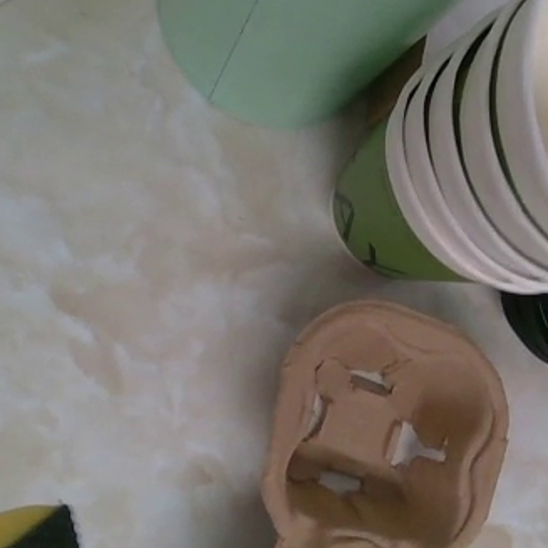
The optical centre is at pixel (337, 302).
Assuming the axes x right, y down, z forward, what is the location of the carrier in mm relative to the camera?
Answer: [26, 62, 316]
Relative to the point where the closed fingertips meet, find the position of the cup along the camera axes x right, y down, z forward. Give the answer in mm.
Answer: [14, -65, 164]
